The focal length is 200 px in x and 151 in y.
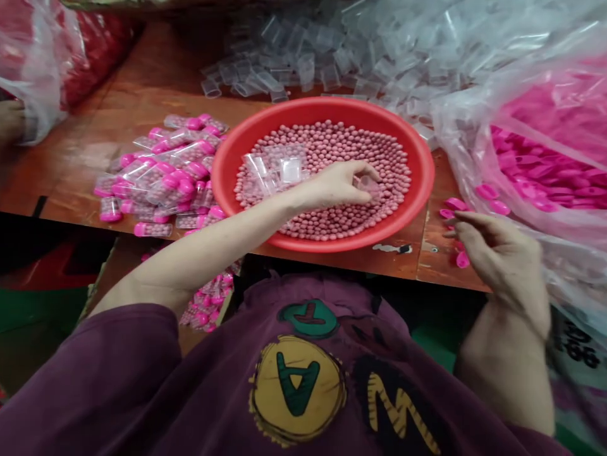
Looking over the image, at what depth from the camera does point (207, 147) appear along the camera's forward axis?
387 millimetres

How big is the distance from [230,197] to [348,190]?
189 millimetres

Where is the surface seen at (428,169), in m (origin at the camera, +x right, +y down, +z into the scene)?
(0.183, -0.113, 0.286)

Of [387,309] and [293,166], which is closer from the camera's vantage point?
[293,166]

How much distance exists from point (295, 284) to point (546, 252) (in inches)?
16.92

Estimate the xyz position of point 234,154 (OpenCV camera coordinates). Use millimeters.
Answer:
(-113, -161, 327)

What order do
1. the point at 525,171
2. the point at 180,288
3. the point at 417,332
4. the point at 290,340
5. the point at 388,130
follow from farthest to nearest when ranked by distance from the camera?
the point at 417,332
the point at 525,171
the point at 388,130
the point at 180,288
the point at 290,340

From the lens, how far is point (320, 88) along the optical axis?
17.61 inches

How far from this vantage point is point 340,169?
0.243m

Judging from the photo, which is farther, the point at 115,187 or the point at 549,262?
the point at 115,187

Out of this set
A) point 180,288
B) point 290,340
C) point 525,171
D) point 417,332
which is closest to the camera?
point 290,340

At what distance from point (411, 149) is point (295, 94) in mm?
351

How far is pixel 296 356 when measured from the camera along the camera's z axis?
0.642 ft

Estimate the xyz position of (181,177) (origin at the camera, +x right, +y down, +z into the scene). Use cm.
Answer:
(-22.2, -12.3, 36.4)

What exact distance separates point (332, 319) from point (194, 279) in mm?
186

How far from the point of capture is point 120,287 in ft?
0.717

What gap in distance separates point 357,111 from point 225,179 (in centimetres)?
25.6

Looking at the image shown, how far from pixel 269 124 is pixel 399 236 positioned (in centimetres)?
35.4

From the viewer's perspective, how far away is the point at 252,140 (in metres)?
0.341

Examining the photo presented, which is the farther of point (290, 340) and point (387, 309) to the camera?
point (387, 309)

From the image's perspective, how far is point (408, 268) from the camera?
37.4cm

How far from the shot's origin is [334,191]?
0.760ft

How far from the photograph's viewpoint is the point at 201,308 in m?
0.664
